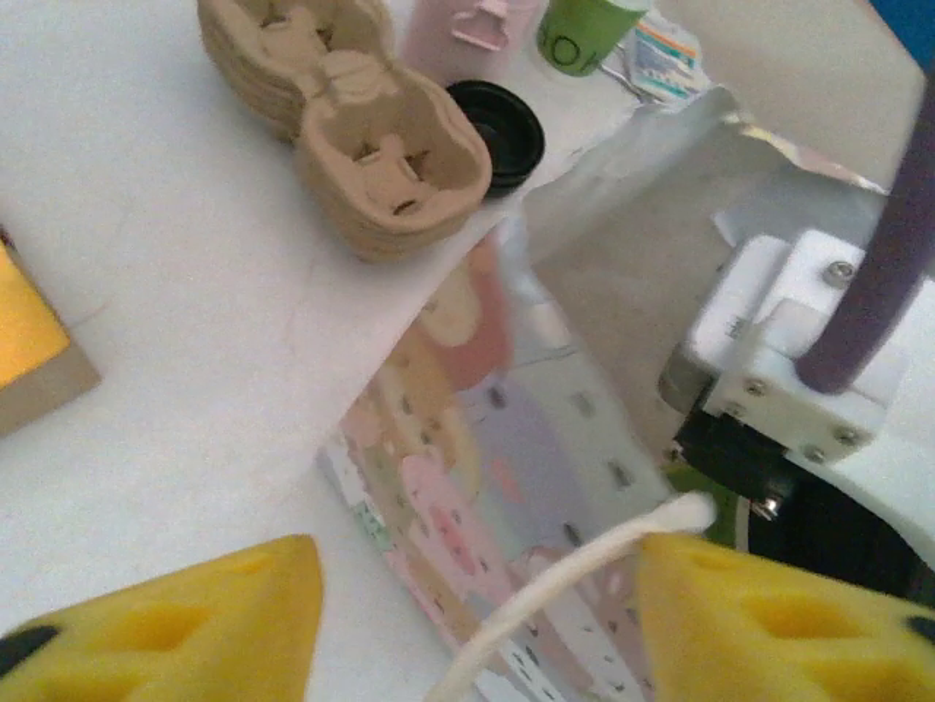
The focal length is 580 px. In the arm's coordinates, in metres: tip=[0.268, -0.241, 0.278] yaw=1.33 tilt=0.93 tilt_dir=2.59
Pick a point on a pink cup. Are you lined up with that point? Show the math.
Pink cup: pixel (459, 40)
Spot straight below the gripper: (303, 594)
Error right in the picture ≈ 0.063 m
Error up in the picture ≈ 0.374 m
Picture right, in the arm's axes = (cos(yaw), sin(yaw)) = (cos(1.33), sin(1.33)) = (0.238, 0.971)
Picture up, in the arm's axes = (-sin(yaw), cos(yaw)) = (-0.971, 0.238)
Move = error right × picture right + error up × picture up = 0.063 × (0.238, 0.971) + 0.374 × (-0.971, 0.238) = (-0.348, 0.150) m
New position = tip + move = (0.268, -0.241) + (-0.348, 0.150) = (-0.080, -0.091) m
Distance to move = √((-0.348)² + 0.150²) = 0.379 m
Lined up (within 0.02 m)? 0.379 ≥ 0.02, so no
